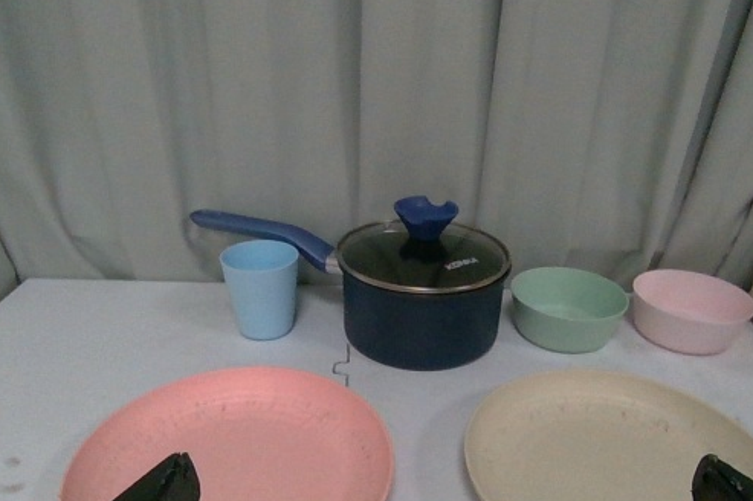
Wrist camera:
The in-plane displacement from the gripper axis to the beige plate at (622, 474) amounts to 0.175 metres right and 0.250 metres down.
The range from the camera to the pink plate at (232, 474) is 0.451 metres.
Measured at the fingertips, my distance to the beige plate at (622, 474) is 0.402 metres.
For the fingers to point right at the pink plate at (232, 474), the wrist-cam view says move down.
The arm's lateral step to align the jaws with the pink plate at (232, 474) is 0.115 metres left.
